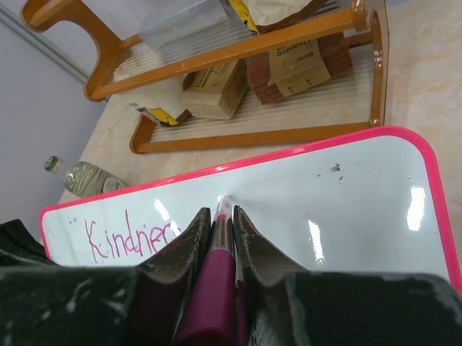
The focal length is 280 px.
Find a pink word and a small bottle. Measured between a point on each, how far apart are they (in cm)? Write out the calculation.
Pink word: at (137, 241), depth ≈ 27.9 cm
Small bottle: at (84, 178), depth ≈ 49.8 cm
Difference across the image ≈ 17.8 cm
Depth difference = 49.8 − 27.9 = 21.9 cm
Straight-line distance = √(difference across the image² + depth difference²) = √(17.8² + 21.9²) = 28.2 cm
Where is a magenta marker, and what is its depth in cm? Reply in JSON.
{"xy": [207, 324], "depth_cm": 5.8}
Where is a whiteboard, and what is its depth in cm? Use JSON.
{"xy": [350, 202], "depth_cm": 17.9}
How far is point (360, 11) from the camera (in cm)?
25.6
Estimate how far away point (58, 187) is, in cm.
80.0
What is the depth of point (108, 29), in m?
0.556
